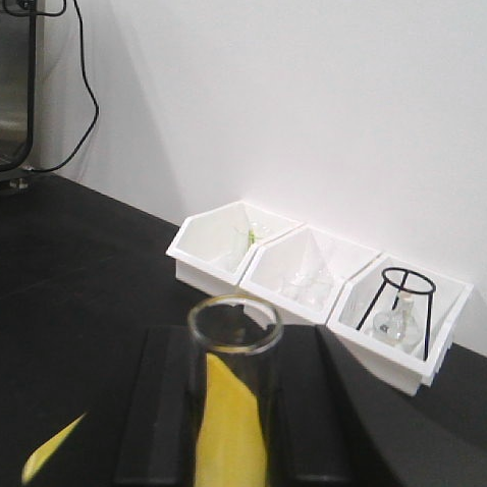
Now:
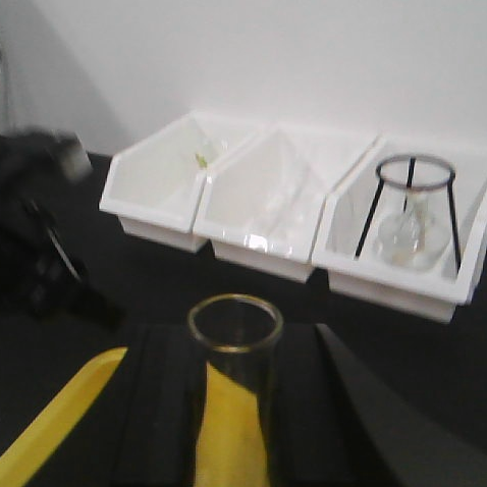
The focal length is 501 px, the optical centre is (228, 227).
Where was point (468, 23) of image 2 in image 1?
[459, 194]
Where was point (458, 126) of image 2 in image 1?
[440, 260]
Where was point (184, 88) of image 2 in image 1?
[242, 181]
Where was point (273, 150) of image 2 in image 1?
[302, 243]
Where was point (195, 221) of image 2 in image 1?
[242, 279]
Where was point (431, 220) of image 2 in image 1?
[412, 320]
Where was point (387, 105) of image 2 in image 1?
[393, 233]
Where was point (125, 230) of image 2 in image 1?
[176, 276]
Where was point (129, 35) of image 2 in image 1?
[212, 133]
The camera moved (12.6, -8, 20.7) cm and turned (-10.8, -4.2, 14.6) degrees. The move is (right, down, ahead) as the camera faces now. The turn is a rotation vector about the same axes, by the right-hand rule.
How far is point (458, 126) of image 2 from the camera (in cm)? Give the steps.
Same point in image 1: (440, 260)
Lens distortion: small
Corrected for the turn = (440, 260) rotated by (10.8, 4.2, -14.6) degrees = (478, 103)
Disparity in y = 103 - 126 = -23 px
Pixels from centre = 103 - 227 = -124 px
Depth = (focal length * move down - pixels from centre * move ahead) / disparity = (501 * (-8) - (-124) * 20.7) / (-23) = (-4008 - (-2566.8)) / (-23) = -1441.2 / (-23) = 62.7 cm
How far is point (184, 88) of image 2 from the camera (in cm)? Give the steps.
Same point in image 1: (242, 181)
Lens distortion: small
Corrected for the turn = (242, 181) rotated by (10.8, 4.2, -14.6) degrees = (255, 77)
Disparity in x = 255 - 184 = 71 px
Pixels from centre = 255 - 228 = 27 px
Depth = (focal length * move right - pixels from centre * move ahead) / disparity = (501 * 12.6 - 27 * 20.7) / 71 = (6312.6 - 558.9) / 71 = 5753.7 / 71 = 81.0 cm
